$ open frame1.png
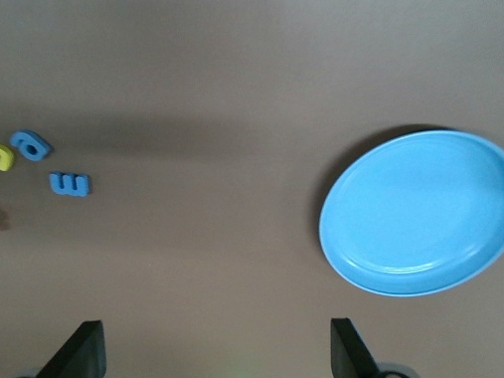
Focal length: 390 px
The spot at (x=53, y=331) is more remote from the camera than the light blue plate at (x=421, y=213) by 0.10 m.
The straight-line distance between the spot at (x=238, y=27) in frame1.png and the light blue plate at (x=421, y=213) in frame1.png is 0.26 m.
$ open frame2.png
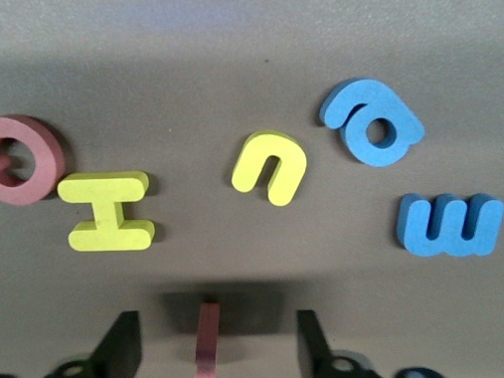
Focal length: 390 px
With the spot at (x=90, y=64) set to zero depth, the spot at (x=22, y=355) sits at 0.04 m.
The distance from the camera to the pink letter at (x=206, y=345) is 0.15 m.
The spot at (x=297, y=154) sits 0.14 m from the camera.
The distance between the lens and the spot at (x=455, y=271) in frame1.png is 0.42 m.
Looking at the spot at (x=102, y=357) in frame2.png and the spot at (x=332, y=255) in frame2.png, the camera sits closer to the spot at (x=102, y=357) in frame2.png.
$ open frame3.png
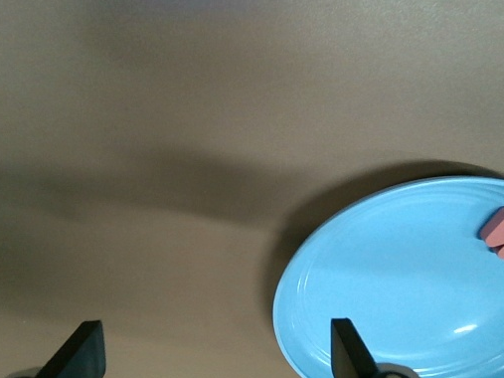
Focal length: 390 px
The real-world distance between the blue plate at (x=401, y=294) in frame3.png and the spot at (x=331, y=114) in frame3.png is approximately 0.14 m.
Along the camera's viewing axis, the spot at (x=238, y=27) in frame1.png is 0.33 m out.
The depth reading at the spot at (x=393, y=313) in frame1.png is 0.48 m.
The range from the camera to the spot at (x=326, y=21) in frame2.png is 0.13 m.
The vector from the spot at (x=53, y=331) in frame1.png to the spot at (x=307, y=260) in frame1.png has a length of 0.36 m.
